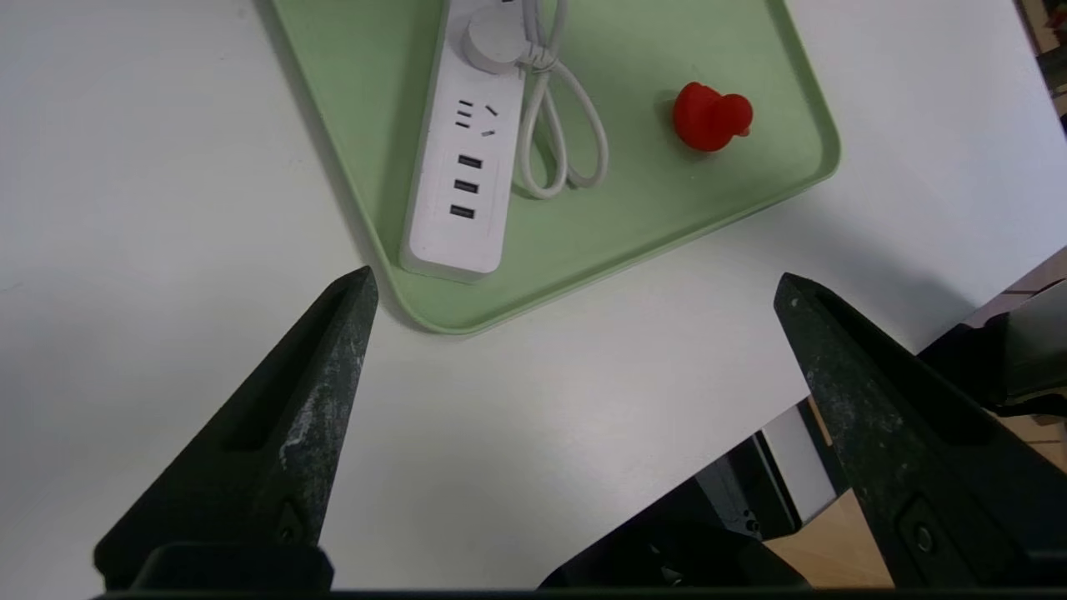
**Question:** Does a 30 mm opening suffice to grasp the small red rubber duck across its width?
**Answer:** nope

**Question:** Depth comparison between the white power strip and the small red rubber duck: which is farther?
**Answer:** small red rubber duck

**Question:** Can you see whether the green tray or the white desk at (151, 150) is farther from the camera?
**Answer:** green tray

